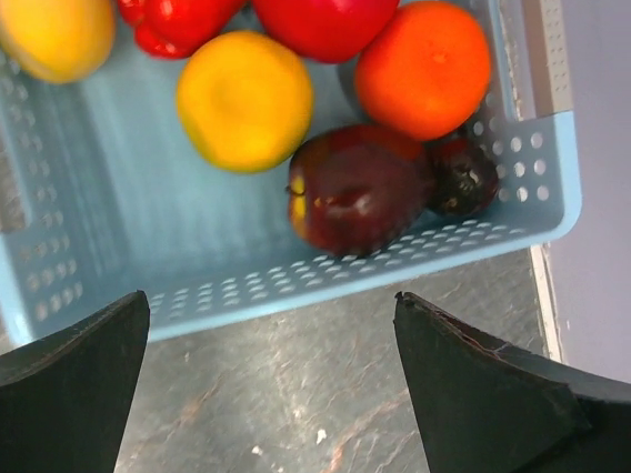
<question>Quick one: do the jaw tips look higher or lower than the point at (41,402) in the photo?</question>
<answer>higher</answer>
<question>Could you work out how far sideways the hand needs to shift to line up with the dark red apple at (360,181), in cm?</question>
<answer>right by 4.7 centimetres</answer>
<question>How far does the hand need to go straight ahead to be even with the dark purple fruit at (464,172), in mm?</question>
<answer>115 millimetres</answer>
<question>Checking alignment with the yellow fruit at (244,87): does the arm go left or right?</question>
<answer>left</answer>
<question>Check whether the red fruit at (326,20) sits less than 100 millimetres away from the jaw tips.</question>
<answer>no</answer>
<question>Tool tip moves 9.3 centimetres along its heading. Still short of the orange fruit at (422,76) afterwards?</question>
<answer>yes</answer>
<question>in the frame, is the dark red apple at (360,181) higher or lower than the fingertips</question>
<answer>higher</answer>
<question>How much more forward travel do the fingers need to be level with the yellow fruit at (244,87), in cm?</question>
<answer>12.1 centimetres</answer>
